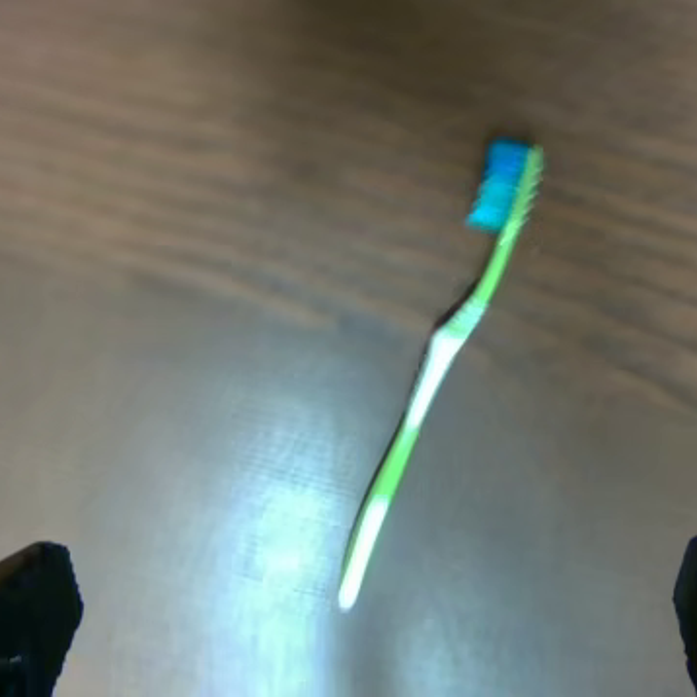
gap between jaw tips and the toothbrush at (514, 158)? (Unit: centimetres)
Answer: 16.8 cm
